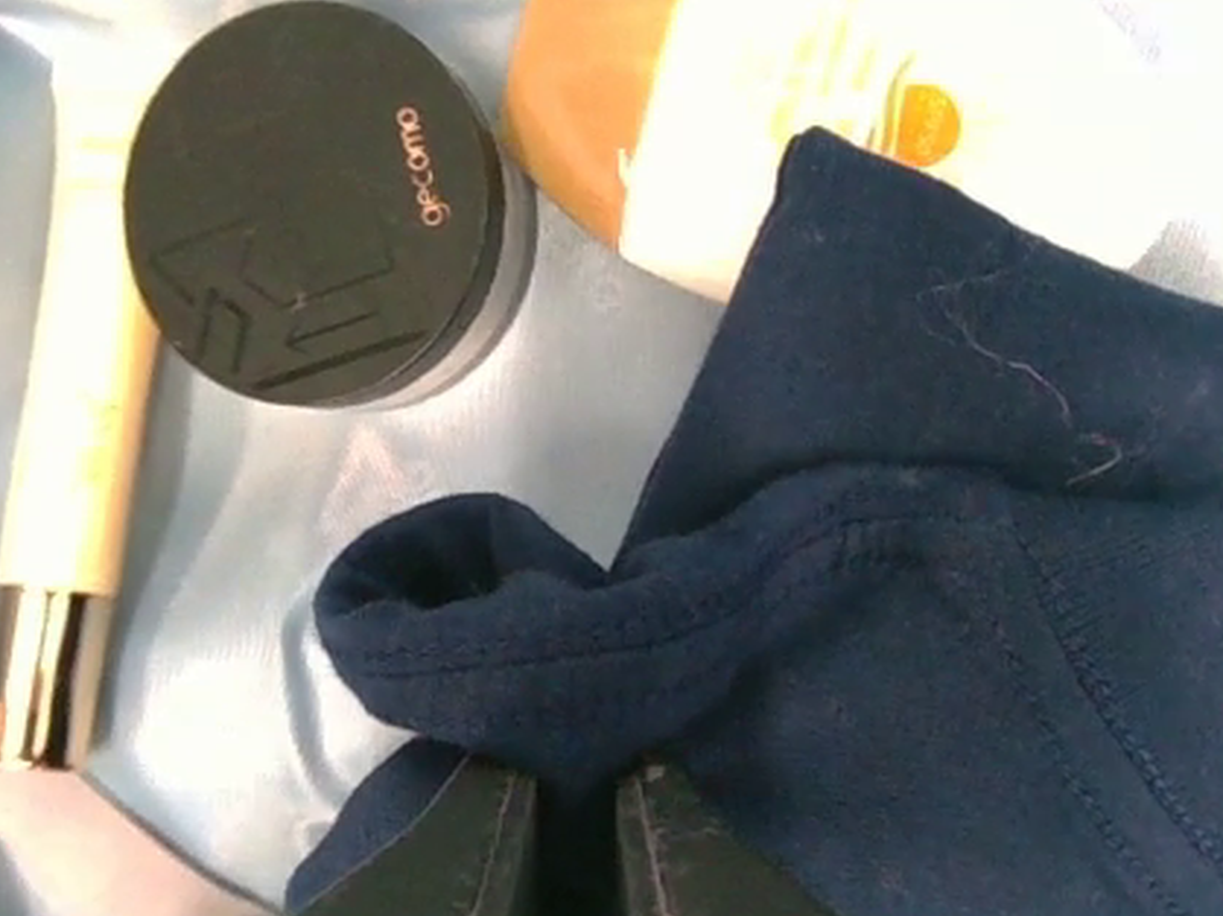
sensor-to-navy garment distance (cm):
16.3
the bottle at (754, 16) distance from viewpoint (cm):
18.2
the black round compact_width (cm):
6.1
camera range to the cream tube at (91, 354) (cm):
20.8
